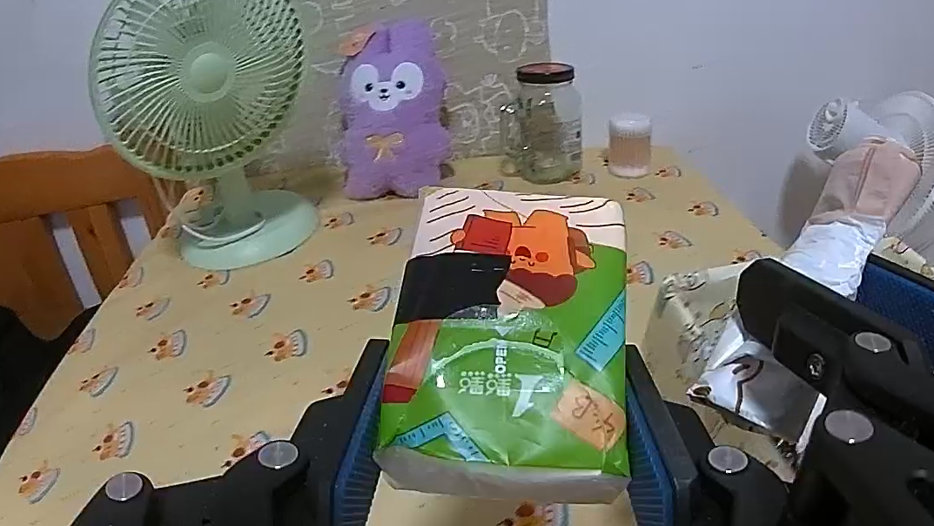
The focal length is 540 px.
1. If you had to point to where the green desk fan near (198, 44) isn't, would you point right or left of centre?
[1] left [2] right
[2]
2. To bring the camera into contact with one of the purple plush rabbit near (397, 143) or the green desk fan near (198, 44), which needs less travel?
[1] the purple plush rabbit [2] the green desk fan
[2]
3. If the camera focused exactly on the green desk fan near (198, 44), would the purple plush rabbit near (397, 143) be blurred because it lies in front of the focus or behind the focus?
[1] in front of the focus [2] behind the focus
[2]
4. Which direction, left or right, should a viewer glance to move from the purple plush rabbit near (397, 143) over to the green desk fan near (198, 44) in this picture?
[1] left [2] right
[1]
